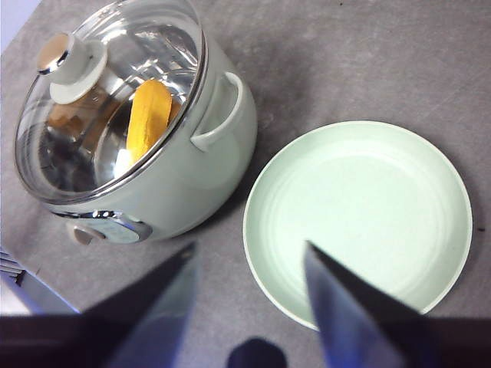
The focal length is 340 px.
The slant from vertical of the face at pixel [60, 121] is 2 deg.
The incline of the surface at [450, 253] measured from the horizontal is 54 deg.
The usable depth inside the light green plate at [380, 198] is 23 mm.
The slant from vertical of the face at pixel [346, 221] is 88 deg.
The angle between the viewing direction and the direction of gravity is 35 deg.
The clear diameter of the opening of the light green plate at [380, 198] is 188 mm.
